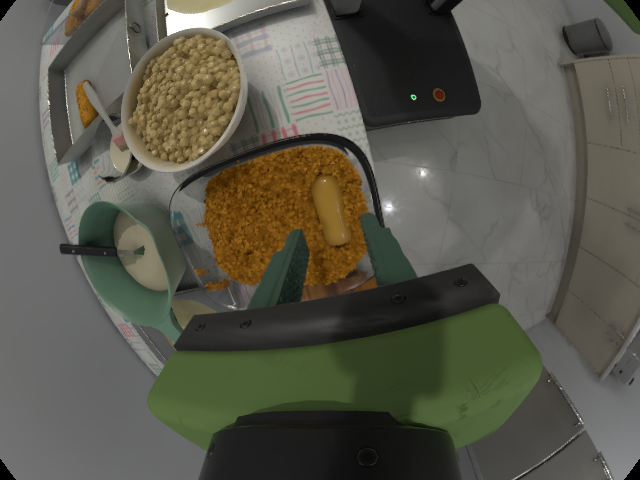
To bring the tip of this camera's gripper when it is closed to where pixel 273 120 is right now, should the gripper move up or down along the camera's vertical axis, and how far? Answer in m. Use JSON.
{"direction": "up", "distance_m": 0.125}

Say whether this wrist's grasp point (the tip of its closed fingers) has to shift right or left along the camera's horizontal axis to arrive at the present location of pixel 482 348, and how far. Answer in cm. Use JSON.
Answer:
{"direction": "right", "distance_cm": 2.5}

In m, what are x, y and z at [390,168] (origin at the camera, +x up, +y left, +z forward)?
(0.313, -0.309, 0.960)

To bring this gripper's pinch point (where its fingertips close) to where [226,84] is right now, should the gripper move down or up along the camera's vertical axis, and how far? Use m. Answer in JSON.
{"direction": "up", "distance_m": 0.129}

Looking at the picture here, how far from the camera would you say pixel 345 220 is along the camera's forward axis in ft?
0.773

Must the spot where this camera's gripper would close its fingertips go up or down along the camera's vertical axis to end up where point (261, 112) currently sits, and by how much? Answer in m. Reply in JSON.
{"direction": "up", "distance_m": 0.134}

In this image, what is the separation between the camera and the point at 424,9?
18.41 inches

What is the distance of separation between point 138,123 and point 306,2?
0.728ft

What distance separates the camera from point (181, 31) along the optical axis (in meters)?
0.125

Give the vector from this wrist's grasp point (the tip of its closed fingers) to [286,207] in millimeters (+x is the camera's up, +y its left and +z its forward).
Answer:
(29, 45, 50)

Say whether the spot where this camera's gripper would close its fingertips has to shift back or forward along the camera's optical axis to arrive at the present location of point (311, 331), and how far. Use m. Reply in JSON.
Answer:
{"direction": "back", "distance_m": 0.122}

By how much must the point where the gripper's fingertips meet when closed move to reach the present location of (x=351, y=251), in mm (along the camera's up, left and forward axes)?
(-16, -23, 64)

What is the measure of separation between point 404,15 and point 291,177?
2.634 feet

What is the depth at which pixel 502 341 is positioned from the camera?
1.50 inches

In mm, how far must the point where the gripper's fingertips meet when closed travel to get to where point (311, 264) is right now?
80

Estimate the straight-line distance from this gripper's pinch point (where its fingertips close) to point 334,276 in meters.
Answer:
0.084

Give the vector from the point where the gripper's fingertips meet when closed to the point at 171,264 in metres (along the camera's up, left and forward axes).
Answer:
(-0.031, 0.174, 0.034)

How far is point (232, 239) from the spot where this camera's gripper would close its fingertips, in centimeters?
13.1

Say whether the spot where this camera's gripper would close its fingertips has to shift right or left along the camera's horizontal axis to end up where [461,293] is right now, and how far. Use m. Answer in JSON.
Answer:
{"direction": "right", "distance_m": 0.030}

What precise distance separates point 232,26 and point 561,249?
2213 mm
